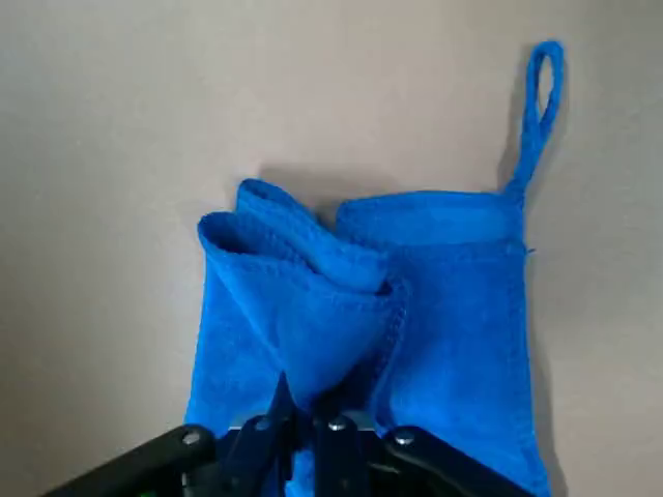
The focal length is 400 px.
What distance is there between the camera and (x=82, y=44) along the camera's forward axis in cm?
16.3

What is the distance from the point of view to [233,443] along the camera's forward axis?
0.338ft

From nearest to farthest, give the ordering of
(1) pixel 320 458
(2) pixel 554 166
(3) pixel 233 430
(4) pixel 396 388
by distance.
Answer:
(1) pixel 320 458
(3) pixel 233 430
(2) pixel 554 166
(4) pixel 396 388

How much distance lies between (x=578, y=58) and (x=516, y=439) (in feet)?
0.464

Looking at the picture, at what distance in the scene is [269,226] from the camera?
16.0 cm

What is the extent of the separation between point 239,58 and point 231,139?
30 mm

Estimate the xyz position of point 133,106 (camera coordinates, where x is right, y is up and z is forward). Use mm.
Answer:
(-83, 60, 165)

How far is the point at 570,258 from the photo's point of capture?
5.70 inches

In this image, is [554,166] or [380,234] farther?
[380,234]

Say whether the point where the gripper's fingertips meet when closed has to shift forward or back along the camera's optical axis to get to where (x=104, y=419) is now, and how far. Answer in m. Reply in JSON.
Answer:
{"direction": "forward", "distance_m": 0.053}

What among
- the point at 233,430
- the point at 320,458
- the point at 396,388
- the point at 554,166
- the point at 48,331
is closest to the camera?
the point at 320,458

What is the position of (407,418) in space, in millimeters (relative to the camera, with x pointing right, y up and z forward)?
(30, -67, 158)

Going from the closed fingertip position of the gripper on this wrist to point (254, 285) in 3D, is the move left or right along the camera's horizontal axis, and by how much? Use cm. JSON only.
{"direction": "left", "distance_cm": 2.2}

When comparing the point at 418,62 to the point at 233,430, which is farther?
the point at 418,62

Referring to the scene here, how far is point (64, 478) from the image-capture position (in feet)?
0.736

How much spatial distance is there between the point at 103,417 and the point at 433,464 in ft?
0.619

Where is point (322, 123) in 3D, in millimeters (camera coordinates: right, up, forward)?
(-4, 48, 151)

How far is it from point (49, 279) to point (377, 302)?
16.3cm

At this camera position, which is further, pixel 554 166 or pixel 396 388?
pixel 396 388

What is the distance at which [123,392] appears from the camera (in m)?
0.202

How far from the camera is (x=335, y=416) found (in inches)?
4.51

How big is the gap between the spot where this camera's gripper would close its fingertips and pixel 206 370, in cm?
4.7

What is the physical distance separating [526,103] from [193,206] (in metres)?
0.133

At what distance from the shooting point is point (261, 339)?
0.533 ft

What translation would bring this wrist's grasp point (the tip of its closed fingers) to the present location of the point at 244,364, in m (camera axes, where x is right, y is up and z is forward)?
(-0.028, 0.007, 0.012)

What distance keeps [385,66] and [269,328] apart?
0.348 ft

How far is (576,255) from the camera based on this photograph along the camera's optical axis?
0.473 feet
